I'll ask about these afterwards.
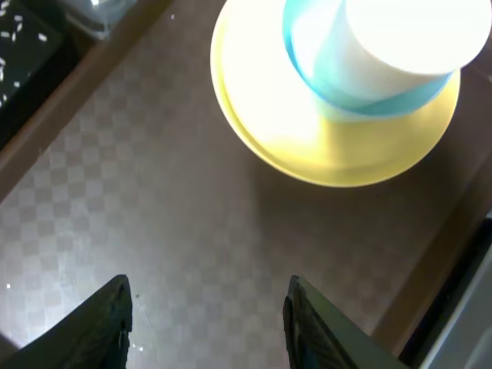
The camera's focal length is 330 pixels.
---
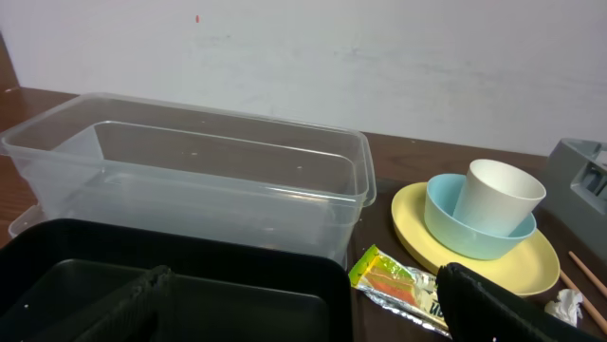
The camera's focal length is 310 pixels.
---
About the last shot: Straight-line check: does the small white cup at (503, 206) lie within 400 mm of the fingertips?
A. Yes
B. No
A.
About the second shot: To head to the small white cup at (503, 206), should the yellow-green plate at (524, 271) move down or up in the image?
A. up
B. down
A.
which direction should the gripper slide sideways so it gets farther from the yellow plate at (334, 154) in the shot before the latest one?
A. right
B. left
B.
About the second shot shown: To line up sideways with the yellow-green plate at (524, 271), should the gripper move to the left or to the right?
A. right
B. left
A.
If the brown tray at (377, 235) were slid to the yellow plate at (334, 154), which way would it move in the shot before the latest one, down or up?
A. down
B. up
B.
